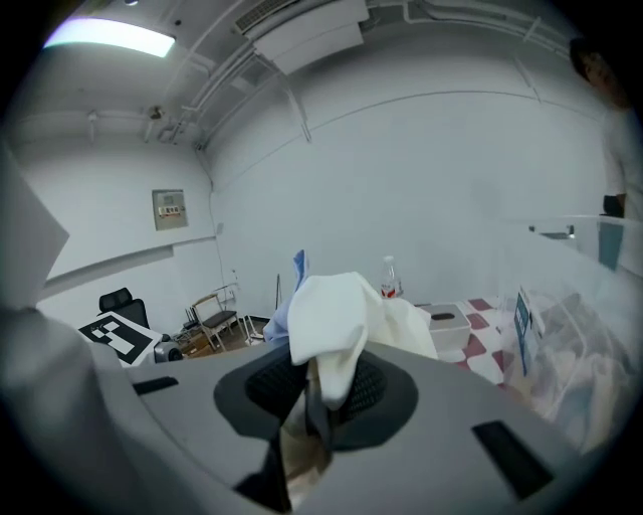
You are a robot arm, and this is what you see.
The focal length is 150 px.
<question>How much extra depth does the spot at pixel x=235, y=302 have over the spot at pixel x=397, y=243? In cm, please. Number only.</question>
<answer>104.8</answer>
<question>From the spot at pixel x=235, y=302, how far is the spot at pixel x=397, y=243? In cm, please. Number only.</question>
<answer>240.4</answer>
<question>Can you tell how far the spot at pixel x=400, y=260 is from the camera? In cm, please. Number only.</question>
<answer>119.2</answer>
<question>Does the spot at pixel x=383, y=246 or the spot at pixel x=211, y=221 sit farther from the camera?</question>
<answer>spot at pixel x=211, y=221</answer>
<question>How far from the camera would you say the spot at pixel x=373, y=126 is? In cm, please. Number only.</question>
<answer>100.1</answer>
